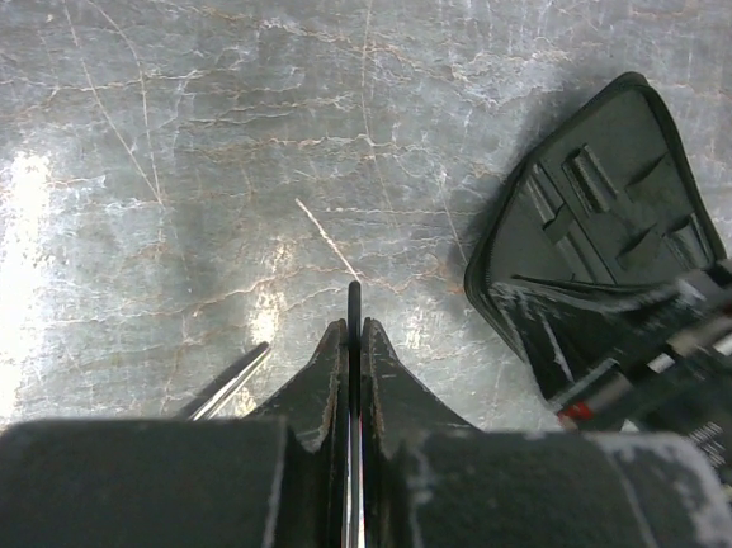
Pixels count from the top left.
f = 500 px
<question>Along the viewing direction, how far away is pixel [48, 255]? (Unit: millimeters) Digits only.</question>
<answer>243</answer>
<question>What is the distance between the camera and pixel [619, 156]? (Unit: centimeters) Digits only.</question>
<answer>38.4</answer>
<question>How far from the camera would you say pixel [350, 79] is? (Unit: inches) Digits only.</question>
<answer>11.4</answer>
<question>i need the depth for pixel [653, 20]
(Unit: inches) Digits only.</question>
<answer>15.0</answer>
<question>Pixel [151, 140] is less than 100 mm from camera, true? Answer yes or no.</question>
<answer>No.</answer>
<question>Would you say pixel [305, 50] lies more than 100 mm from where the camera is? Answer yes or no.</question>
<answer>Yes.</answer>
